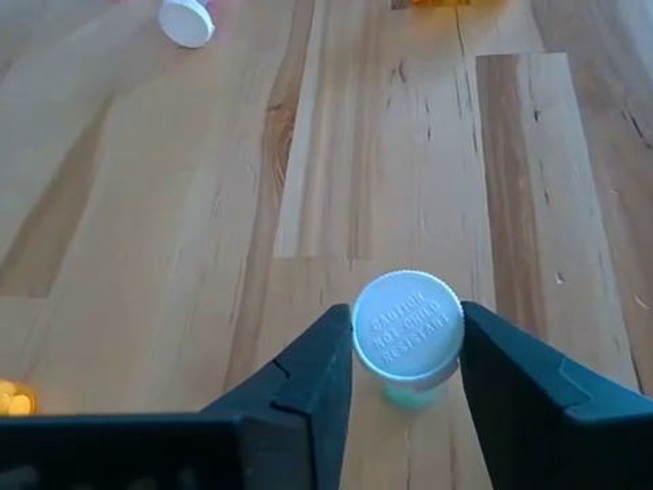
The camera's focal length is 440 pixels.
Q1. Depth check: which is nearer the camera, point (471, 154) or point (412, 358)? Answer in JSON.
A1. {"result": "point (412, 358)"}

Q2. Depth check: which is nearer the camera, the white cap near (406, 324) or point (70, 72)? Answer in JSON.
A2. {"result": "white cap near (406, 324)"}

Q3. Depth check: which is nearer the camera, point (289, 135) or point (470, 320)? Answer in JSON.
A3. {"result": "point (470, 320)"}

Q4. what depth is point (592, 80) at
Report lengths in m. Answer in JSON.
A4. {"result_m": 0.195}

Q5. Give me the depth of point (344, 210). Report lengths in m. Answer in JSON.
A5. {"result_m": 0.185}

